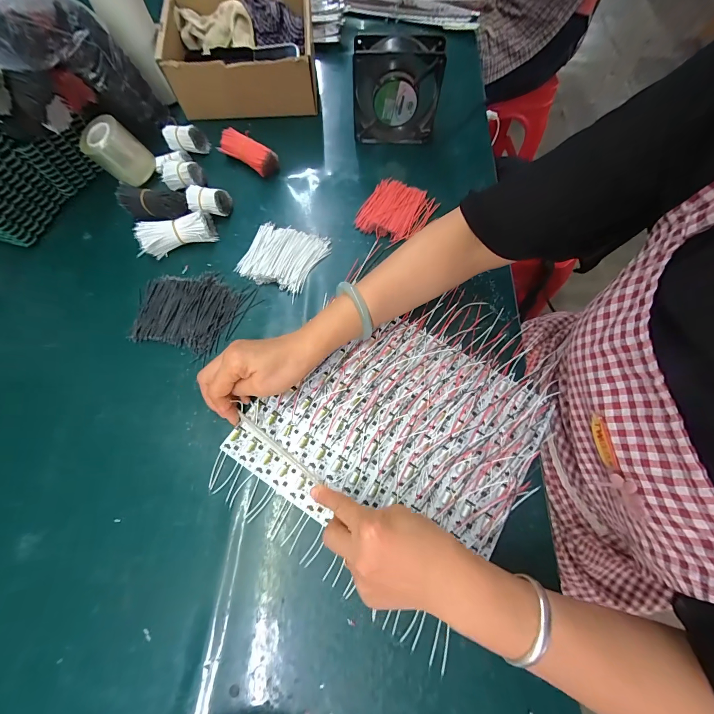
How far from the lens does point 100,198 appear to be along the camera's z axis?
459mm

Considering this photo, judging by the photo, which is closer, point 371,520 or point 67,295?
point 371,520

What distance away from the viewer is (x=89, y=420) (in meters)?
0.353

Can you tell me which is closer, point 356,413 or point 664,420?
point 664,420

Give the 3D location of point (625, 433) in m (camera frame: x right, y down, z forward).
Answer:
(0.195, 0.055, 0.231)

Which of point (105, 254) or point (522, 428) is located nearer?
point (522, 428)

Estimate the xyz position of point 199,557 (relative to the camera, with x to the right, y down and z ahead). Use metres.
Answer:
(-0.153, 0.194, 0.308)

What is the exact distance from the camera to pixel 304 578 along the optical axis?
30.6 centimetres

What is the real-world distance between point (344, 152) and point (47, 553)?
2.040 ft

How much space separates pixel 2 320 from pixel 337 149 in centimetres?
51.8

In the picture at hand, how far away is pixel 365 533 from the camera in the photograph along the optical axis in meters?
0.247

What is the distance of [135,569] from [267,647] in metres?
0.144

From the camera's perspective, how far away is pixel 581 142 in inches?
10.45

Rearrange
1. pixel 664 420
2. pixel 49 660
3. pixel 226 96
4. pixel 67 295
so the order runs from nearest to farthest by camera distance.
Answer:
pixel 664 420 < pixel 49 660 < pixel 67 295 < pixel 226 96

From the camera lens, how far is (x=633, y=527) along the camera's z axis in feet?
0.812

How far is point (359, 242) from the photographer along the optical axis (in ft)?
1.467

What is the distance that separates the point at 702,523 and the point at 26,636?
1.761ft

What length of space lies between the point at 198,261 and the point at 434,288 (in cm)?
31.4

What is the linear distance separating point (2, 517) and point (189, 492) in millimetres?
192

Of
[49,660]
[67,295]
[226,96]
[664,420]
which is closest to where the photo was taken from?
[664,420]

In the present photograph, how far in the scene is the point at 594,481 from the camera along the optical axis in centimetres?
29.3

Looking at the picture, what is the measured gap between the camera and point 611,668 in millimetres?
229

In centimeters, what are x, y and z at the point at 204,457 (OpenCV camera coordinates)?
(-16.5, 10.9, 34.4)
